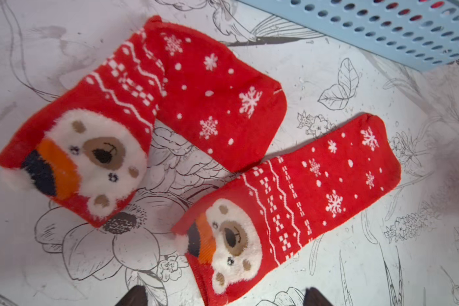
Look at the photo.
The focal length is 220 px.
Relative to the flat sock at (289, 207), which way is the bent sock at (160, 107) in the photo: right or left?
Left.
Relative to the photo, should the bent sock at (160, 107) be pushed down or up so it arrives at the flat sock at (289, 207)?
Down.
